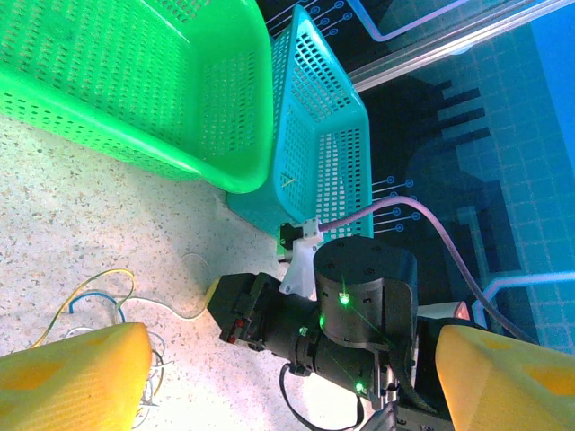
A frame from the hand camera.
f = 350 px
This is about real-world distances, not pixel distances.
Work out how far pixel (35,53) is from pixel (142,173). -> 12.7 centimeters
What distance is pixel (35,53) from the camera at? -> 27.9 centimeters
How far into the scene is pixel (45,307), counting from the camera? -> 25.3 centimeters
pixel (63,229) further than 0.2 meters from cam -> Yep
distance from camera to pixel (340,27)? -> 67.3 centimeters
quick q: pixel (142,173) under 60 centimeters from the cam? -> Yep
